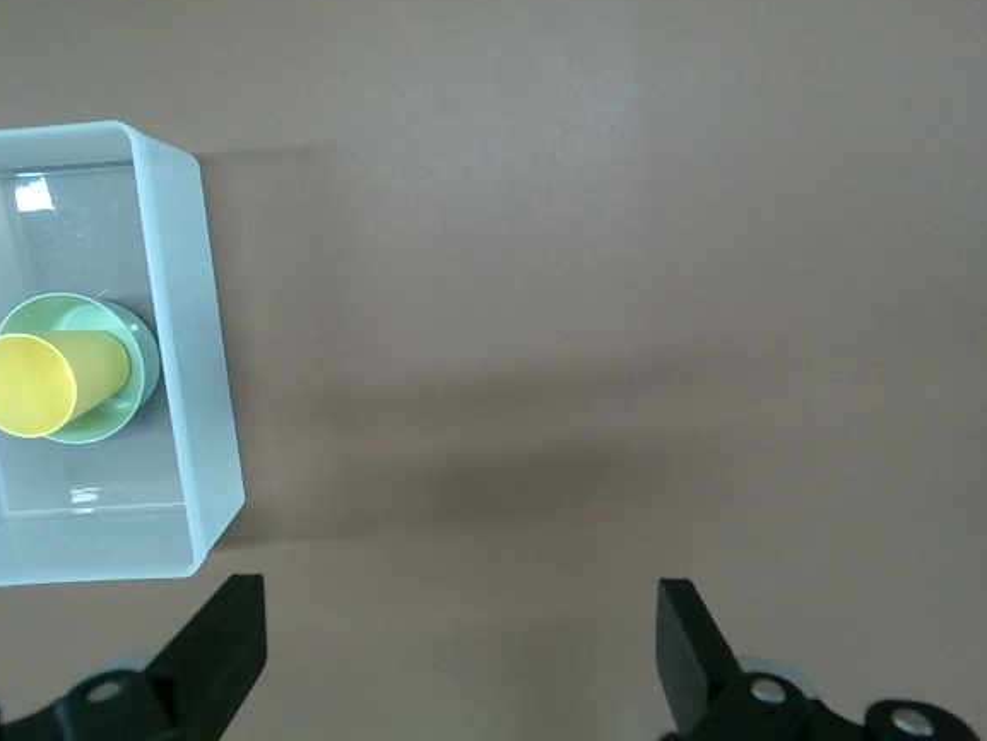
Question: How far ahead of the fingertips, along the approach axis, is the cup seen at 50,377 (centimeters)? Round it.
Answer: 31 cm.

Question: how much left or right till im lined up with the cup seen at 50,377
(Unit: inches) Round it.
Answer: Left 12 in.

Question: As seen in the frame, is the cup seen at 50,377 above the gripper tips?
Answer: Yes.

